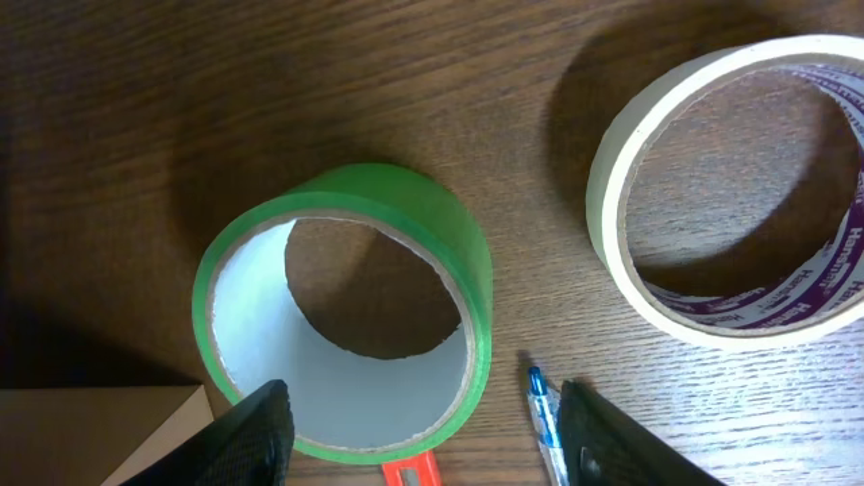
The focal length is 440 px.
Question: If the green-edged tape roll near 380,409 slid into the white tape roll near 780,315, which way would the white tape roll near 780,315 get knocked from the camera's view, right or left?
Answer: right

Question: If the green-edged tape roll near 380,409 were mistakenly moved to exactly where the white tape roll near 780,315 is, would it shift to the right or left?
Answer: right

